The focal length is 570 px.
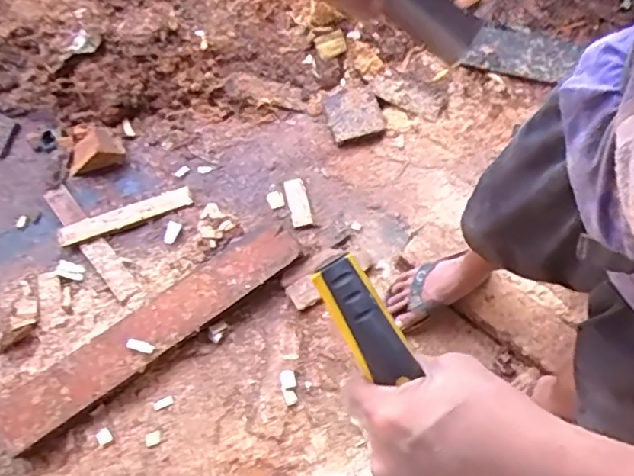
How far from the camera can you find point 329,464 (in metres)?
1.132

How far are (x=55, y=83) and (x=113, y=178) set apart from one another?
0.271 m

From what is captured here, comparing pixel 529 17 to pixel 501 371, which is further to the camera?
pixel 529 17

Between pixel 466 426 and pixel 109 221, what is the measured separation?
1217mm

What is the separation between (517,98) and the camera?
137.4 centimetres

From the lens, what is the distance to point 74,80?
1.413 meters

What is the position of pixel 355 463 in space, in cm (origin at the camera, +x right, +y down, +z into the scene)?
(7.7, 44.5, 113.1)

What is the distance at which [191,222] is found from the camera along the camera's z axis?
1349 millimetres

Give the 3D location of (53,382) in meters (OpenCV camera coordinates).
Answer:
(-0.518, 0.285, 1.167)

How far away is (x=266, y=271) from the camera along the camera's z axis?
1239 millimetres

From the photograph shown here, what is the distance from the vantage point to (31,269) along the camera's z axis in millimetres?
1321

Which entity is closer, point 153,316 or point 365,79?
point 153,316

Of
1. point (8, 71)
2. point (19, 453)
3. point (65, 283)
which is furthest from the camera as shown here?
point (8, 71)

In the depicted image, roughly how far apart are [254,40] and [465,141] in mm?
572

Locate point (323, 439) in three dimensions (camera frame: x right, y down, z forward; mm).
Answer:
(14, 402, 1151)

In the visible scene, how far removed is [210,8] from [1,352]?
0.910 metres

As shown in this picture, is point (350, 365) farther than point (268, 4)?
No

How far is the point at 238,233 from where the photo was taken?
1338 mm

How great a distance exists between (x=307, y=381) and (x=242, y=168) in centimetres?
53.1

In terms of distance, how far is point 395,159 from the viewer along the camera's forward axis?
4.504 feet

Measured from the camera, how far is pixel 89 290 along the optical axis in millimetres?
1299

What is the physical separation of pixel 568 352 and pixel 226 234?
0.784 metres

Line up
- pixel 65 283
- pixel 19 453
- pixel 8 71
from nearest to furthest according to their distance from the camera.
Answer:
pixel 19 453, pixel 65 283, pixel 8 71
